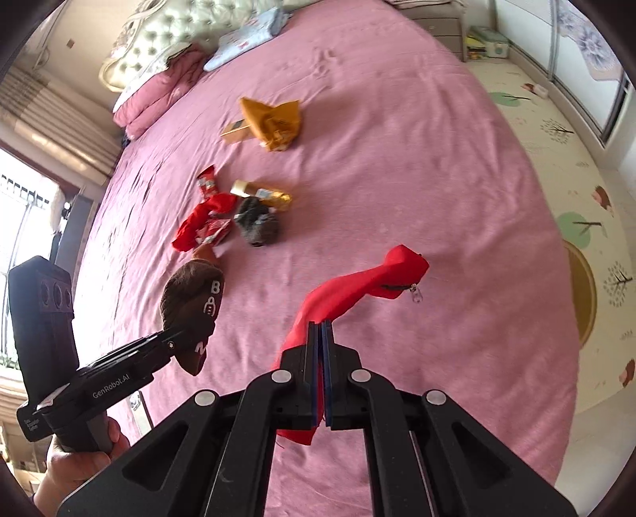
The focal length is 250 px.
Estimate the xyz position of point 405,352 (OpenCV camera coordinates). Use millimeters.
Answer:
(96, 91, 239)

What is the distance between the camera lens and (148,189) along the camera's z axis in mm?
680

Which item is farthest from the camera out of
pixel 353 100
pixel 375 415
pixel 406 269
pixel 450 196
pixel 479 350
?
pixel 353 100

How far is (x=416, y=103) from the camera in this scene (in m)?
0.32

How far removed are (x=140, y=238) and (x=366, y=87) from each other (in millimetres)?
707

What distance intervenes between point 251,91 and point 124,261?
662mm

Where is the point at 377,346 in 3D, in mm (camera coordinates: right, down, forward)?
(67, 87, 254)

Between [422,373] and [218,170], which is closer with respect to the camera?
[422,373]

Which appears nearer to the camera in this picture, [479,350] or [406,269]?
[406,269]

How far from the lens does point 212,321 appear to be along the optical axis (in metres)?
0.17

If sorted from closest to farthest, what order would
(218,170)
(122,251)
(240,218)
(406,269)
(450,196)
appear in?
1. (406,269)
2. (450,196)
3. (240,218)
4. (218,170)
5. (122,251)

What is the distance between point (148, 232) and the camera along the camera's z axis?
56.7cm

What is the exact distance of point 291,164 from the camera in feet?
1.28

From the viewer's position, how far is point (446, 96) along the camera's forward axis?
0.31m

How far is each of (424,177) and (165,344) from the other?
33.6 cm

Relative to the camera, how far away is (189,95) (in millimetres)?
943

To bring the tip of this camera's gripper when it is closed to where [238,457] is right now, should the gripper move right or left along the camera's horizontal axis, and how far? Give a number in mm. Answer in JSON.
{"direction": "left", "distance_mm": 20}

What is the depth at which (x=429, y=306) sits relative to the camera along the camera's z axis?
0.802 ft

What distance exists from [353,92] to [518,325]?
481 mm

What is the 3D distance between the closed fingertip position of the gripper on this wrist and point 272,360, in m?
0.20

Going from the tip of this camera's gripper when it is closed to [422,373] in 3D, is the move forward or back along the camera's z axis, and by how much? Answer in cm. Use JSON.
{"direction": "forward", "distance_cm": 9.5}

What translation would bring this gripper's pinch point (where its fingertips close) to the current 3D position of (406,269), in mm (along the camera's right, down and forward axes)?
(67, -35, 47)

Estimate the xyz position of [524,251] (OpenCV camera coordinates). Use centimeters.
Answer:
(24.9, -1.9, 21.2)

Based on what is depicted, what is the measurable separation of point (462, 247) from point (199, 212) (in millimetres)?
429

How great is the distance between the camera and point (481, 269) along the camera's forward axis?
0.23 m

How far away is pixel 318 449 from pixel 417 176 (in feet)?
1.23

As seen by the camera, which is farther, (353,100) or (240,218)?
(353,100)
